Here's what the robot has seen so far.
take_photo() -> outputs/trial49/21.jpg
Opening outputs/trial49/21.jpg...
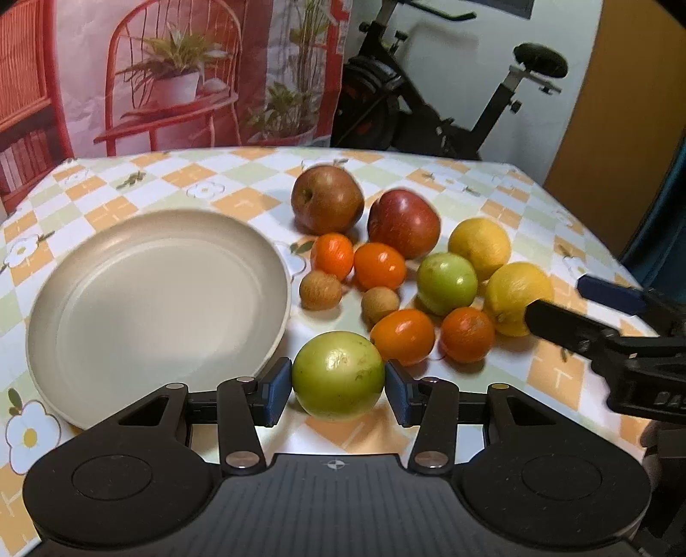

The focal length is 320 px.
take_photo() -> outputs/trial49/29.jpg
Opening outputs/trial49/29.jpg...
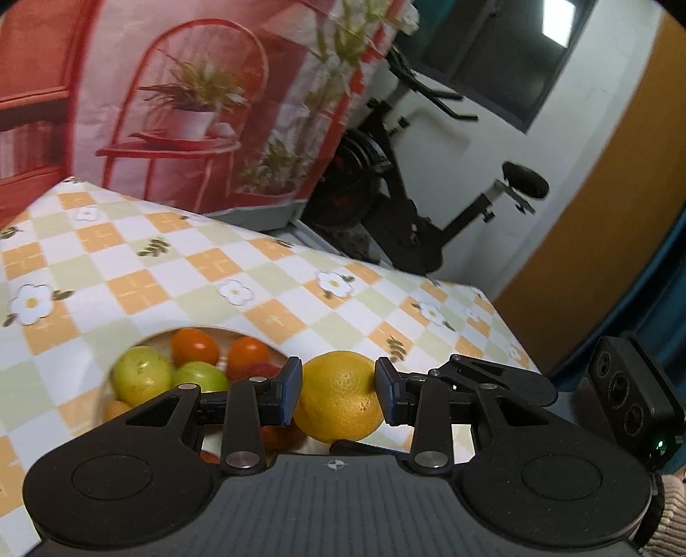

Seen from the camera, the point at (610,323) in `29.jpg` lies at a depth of 69.8cm.
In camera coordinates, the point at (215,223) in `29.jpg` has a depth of 44.7cm.
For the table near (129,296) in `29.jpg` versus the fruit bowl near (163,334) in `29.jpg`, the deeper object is the table.
